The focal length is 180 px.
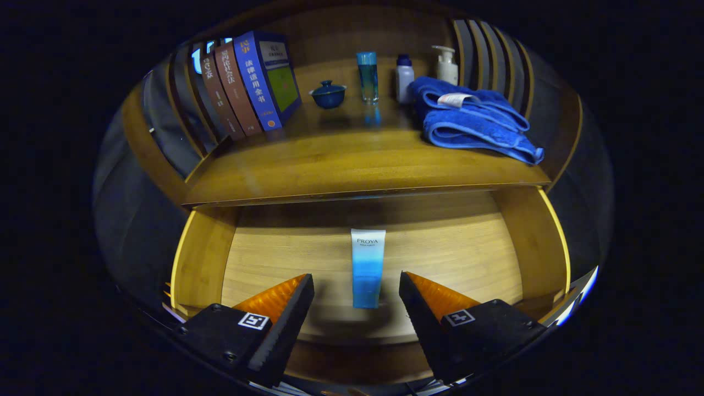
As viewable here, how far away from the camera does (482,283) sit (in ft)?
0.618

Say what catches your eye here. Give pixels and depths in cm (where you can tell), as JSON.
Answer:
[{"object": "pump bottle", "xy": [446, 64]}, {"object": "drawer", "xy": [204, 258]}, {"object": "folded blue towel", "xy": [472, 120], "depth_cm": 14.5}, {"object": "small blue lidded cup", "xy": [328, 94], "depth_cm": 26.1}, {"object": "tall blue bottle", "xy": [368, 77], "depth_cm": 25.2}, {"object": "dark cap", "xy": [404, 60]}]

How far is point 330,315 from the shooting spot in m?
0.190

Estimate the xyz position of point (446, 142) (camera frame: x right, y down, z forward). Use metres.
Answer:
(0.106, -0.084, 0.180)

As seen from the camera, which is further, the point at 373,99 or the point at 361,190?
the point at 373,99

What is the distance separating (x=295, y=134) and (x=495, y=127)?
27.5 centimetres

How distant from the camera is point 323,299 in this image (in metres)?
0.205

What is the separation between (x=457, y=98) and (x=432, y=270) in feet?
0.810

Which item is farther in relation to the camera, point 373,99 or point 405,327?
point 373,99

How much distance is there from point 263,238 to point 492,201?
0.415 metres

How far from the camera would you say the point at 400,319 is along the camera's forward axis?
17.9cm

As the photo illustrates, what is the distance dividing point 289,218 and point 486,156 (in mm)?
308

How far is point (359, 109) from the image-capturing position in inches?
11.46

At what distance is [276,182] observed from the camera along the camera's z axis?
174mm

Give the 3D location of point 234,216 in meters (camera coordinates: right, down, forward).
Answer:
(-0.225, 0.023, 0.277)

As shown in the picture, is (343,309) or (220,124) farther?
(220,124)

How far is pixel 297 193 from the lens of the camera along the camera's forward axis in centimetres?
16.0

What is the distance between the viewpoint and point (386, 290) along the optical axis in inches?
8.13
